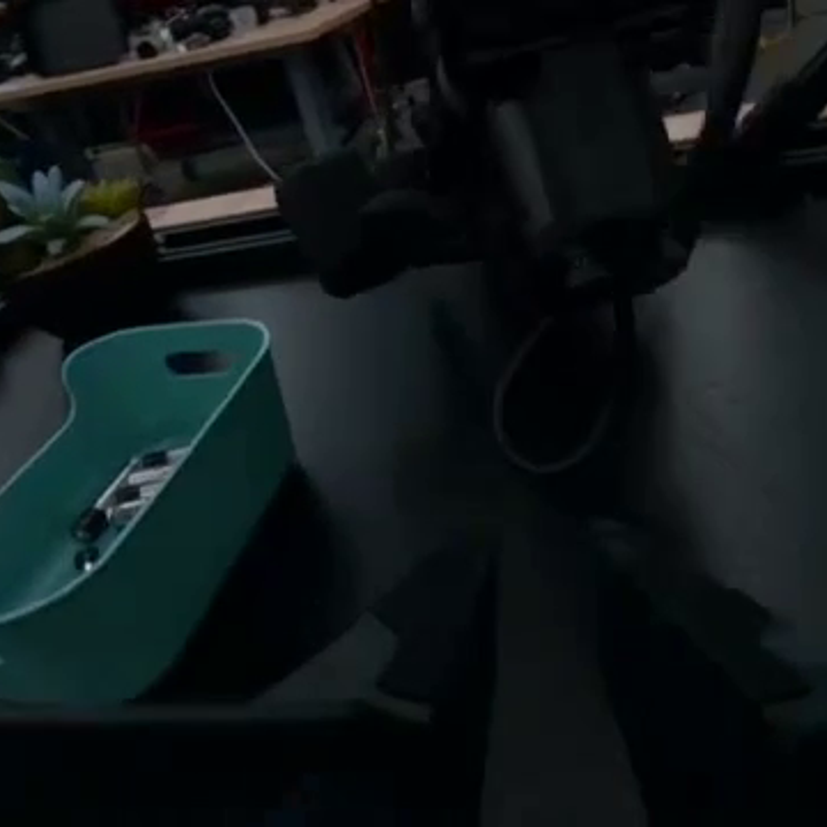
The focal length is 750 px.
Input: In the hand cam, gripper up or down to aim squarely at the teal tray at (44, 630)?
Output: The gripper should go down.
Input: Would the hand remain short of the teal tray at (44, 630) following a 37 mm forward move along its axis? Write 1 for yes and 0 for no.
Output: 1
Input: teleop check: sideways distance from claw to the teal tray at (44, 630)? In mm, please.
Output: My estimate is 126 mm to the left.
